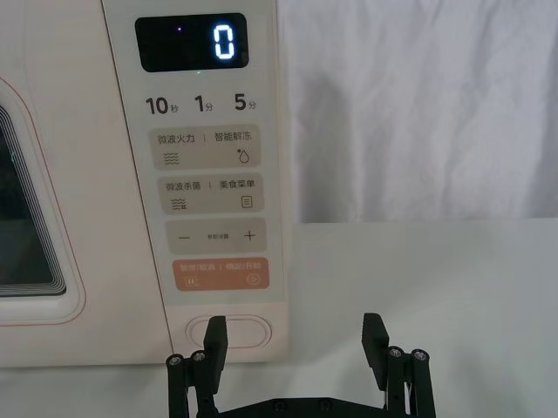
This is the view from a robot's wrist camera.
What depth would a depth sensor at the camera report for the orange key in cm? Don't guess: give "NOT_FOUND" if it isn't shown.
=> 21.4 cm
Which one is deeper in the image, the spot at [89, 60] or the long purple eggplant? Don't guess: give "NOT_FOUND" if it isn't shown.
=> NOT_FOUND
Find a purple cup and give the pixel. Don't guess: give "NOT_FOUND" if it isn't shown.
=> NOT_FOUND
